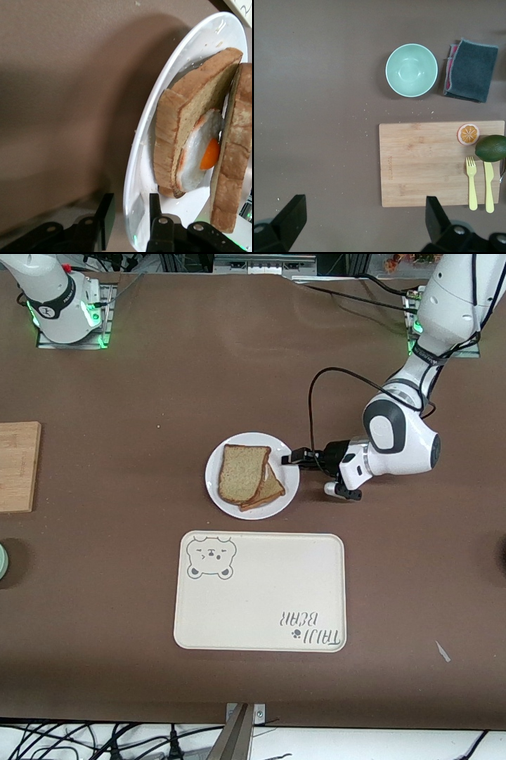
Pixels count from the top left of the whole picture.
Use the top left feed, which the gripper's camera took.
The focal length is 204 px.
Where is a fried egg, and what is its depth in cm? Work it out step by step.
Location: (206, 152)
Edge pixels: (181, 189), (220, 113)
Span in pixels = √((220 − 181)² + (189 − 113)²) = 85 px
True span ≈ 7.6 cm
Distance from the camera = focal length × true span / span in pixels = 204 × 7.6 / 85 = 18.2 cm
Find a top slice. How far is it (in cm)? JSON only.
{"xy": [242, 141], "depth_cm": 14.9}
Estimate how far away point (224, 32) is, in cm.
16.6
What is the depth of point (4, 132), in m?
0.086
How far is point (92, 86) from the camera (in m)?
0.116
